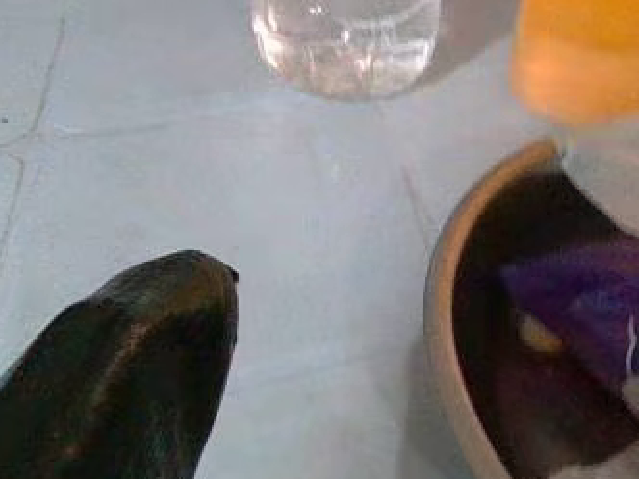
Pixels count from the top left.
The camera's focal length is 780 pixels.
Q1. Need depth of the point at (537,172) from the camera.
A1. 18.4 centimeters

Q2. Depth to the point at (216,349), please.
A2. 9.5 centimeters

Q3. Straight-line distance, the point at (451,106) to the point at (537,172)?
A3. 8.0 centimeters

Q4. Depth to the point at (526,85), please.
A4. 25.9 centimeters

